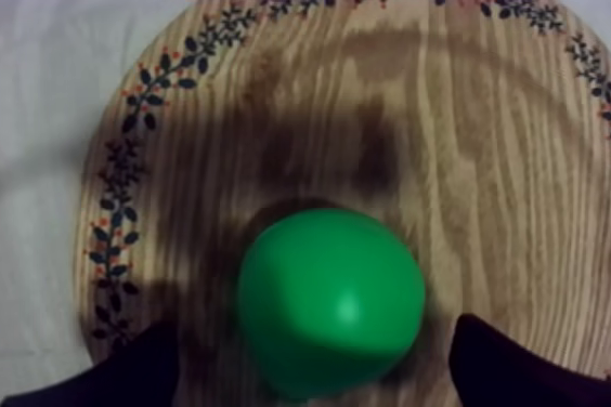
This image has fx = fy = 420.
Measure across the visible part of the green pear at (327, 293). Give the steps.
Physical size ≈ 6.8 cm
Edges: (298, 212), (361, 384)
Size in pixels = √((361 − 298)² + (384 − 212)²) = 183 px
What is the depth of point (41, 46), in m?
0.19
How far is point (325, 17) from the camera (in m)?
0.18
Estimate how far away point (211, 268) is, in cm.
18.8
